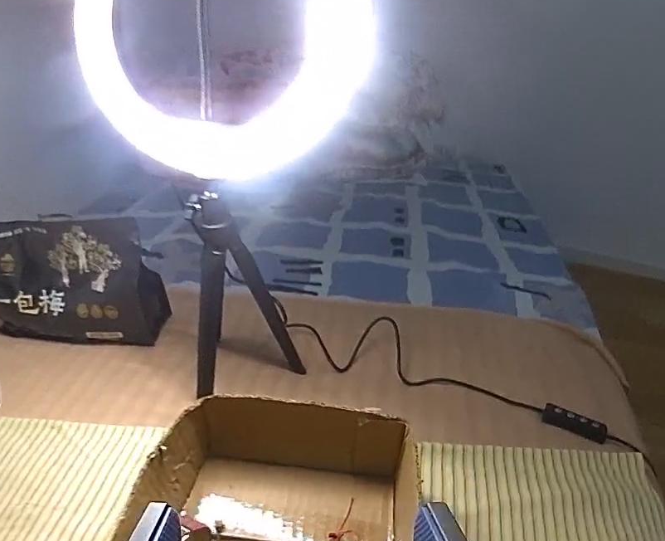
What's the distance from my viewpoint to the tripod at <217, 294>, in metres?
0.44 m
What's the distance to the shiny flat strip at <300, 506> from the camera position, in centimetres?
34 cm
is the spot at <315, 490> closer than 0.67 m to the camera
yes
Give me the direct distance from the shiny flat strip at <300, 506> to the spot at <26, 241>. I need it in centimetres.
43 cm
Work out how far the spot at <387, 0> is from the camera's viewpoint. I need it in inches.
56 in
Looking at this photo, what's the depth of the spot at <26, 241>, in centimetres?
51 cm
